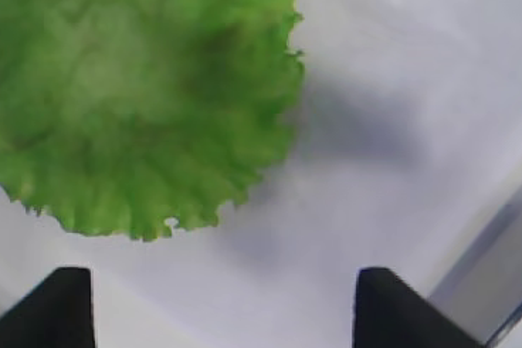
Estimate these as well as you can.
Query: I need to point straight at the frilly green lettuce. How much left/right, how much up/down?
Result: Slide 31 millimetres to the left and 30 millimetres up.
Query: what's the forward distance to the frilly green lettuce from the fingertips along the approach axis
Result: About 90 millimetres, forward only.
